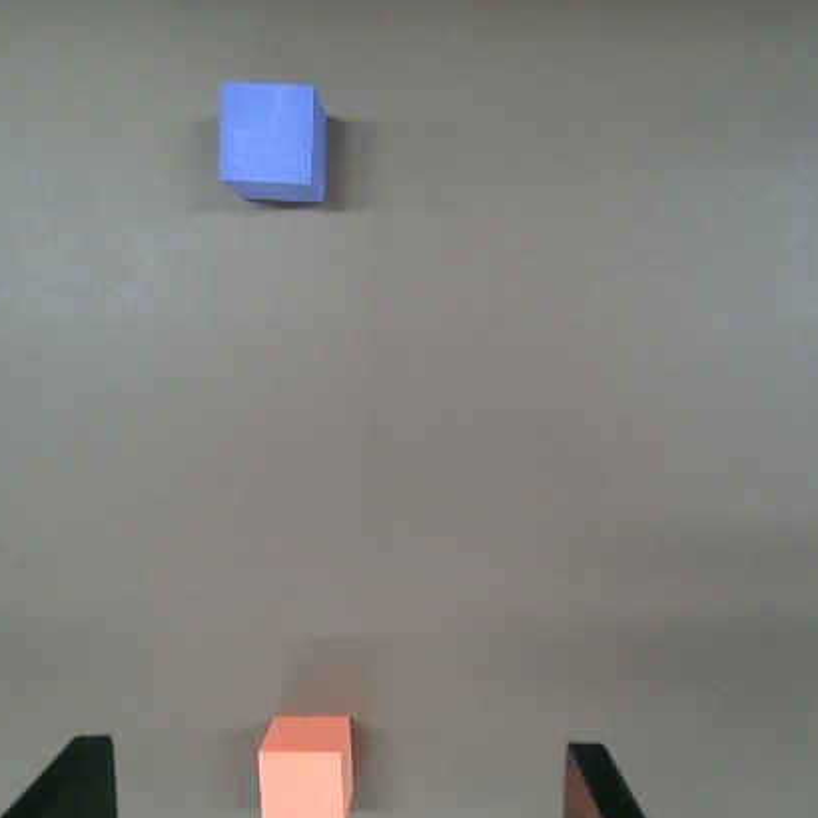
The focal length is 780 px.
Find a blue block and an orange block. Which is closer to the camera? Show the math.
Blue block: pixel (270, 122), depth ≈ 48.1 cm
Orange block: pixel (306, 751), depth ≈ 55.0 cm
Comparison: 48.1 < 55.0
Answer: blue block
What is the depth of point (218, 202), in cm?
54.3
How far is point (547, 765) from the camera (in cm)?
60.1
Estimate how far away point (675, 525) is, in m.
0.569
